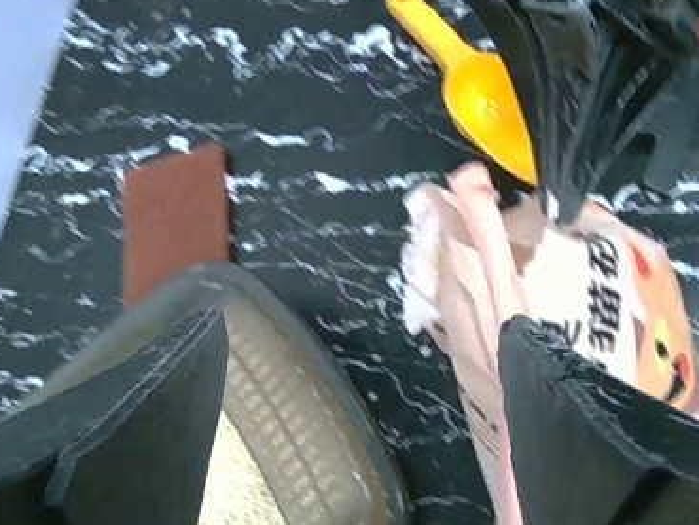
Along the camera's viewing axis, the yellow scoop at [465, 88] is 52 cm out.
In this photo, of the point at [283, 173] and the point at [122, 27], the one closer to the camera is the point at [283, 173].
A straight line from the point at [264, 336] to the yellow scoop at [465, 88] would be 22 cm long.
The camera is separated from the point at [468, 137] by 53 cm.
